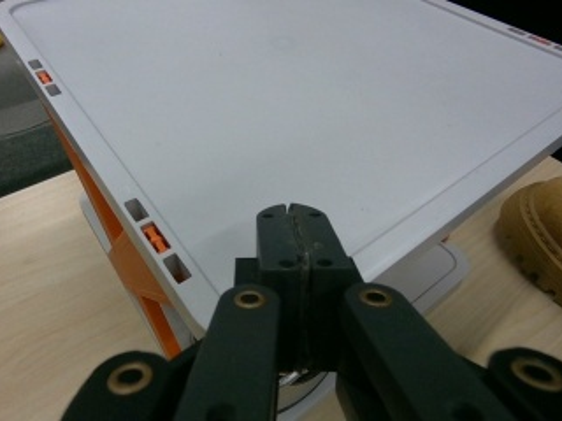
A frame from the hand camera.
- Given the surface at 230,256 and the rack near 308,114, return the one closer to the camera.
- The surface at 230,256
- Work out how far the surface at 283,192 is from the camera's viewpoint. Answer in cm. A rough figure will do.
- Roughly 12 cm
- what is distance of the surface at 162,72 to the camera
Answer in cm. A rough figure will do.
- Roughly 18 cm
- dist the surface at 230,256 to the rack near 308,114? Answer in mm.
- Roughly 91 mm
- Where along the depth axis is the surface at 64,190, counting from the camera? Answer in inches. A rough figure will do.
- Roughly 14 in
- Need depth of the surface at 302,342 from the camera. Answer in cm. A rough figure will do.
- Roughly 8 cm
